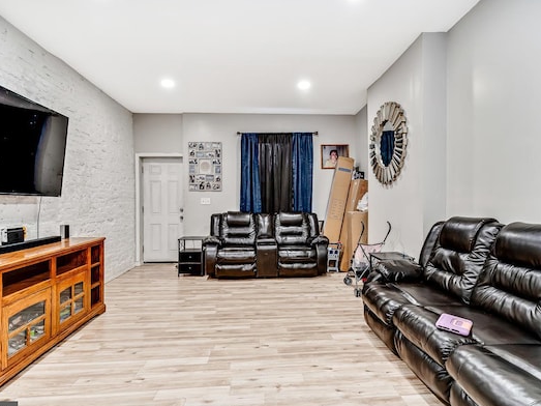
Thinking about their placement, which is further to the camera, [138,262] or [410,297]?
[138,262]

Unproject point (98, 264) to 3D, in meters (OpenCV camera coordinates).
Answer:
(-1.78, 0.64, 3.56)

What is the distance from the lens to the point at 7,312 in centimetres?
224

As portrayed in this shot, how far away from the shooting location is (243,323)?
3.26m

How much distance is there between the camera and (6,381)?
2.23 meters

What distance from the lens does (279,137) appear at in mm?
6250

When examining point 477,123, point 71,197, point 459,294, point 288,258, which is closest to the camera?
point 459,294

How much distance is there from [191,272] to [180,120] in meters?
2.82

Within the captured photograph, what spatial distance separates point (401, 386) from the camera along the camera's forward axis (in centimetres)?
211

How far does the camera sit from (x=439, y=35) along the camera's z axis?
3261mm

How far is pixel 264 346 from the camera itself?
273 centimetres

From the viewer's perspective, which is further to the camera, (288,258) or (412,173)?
(288,258)

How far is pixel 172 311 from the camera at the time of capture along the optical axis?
3661 mm

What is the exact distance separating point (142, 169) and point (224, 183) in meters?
1.59

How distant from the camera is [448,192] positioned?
329 cm

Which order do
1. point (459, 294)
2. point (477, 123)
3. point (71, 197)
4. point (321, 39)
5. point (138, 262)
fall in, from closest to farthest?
1. point (459, 294)
2. point (477, 123)
3. point (321, 39)
4. point (71, 197)
5. point (138, 262)

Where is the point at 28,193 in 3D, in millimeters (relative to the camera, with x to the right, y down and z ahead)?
(-2144, -86, 3062)

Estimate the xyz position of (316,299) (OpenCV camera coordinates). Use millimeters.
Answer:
(537, 1139, 3992)

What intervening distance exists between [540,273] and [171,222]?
569cm

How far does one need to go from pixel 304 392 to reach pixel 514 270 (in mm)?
1458

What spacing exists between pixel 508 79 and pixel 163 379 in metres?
3.22

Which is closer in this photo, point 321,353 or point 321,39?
point 321,353

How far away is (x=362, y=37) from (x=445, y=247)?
212 cm
